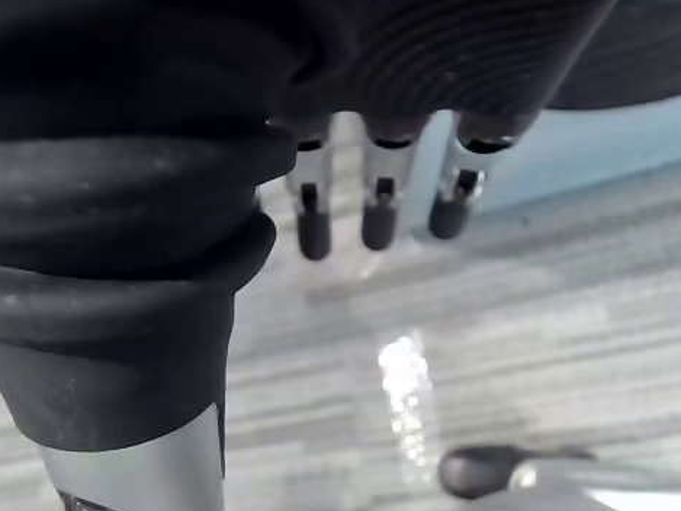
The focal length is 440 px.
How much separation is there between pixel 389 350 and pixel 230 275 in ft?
1.78

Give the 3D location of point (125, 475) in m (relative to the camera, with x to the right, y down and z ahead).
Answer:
(-0.034, 0.034, 0.067)

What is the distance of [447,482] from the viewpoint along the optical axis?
20.48 inches

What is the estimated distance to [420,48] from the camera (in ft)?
0.24

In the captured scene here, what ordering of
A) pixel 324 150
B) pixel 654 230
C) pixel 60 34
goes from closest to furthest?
pixel 60 34 < pixel 324 150 < pixel 654 230

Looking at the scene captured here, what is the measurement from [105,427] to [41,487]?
34.09 inches

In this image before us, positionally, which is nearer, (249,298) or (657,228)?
(657,228)

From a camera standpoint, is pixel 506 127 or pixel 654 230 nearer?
pixel 506 127

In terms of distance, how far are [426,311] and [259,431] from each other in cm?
29.5

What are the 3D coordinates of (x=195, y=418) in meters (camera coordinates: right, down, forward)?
(-0.024, 0.027, 0.070)

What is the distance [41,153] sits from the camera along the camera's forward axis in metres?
0.05

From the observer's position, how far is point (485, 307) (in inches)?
22.13

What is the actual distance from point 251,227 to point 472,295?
542 mm

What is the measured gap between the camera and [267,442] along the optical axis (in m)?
0.60

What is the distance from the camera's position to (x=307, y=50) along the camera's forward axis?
5.9cm

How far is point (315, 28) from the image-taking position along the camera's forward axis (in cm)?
5.7

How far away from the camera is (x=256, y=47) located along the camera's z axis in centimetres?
5.3

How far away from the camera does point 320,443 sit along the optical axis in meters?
0.58

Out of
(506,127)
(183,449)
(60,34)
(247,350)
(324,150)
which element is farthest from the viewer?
(247,350)

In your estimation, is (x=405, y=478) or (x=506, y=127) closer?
(x=506, y=127)

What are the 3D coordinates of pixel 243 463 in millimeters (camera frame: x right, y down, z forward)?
(-140, 300, 609)

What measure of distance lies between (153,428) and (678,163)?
65.6 centimetres

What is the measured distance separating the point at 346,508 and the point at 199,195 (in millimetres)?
602
